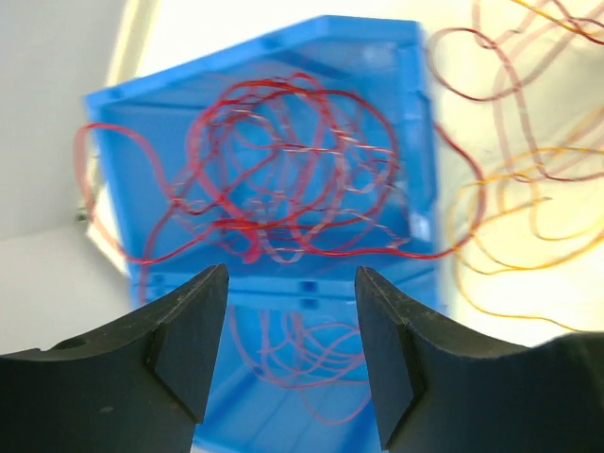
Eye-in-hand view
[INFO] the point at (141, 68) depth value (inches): 16
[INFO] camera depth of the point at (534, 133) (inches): 10
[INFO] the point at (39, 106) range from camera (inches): 15
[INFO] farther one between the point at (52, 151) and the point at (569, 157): point at (52, 151)
